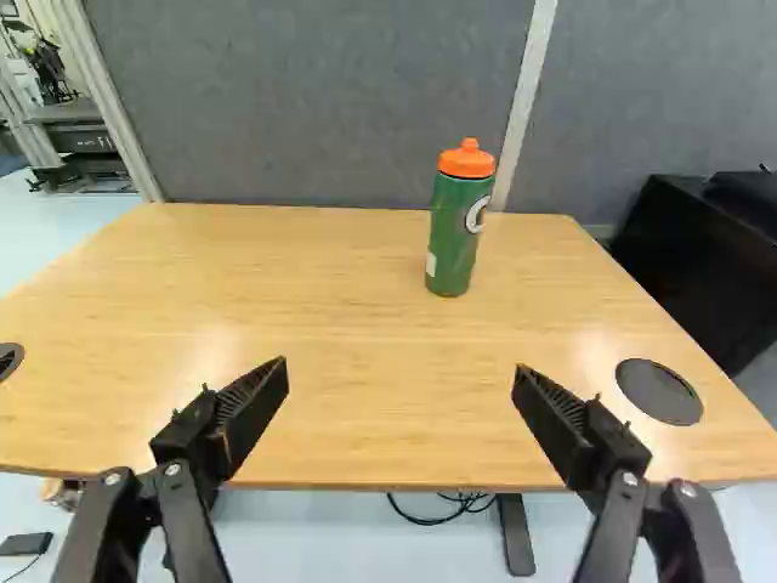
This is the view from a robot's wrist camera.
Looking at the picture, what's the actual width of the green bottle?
~7.0 centimetres
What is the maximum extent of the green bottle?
~21.9 centimetres
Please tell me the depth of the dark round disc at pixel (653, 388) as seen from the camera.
~34.8 centimetres
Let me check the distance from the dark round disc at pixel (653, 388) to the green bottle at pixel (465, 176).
~34.4 centimetres
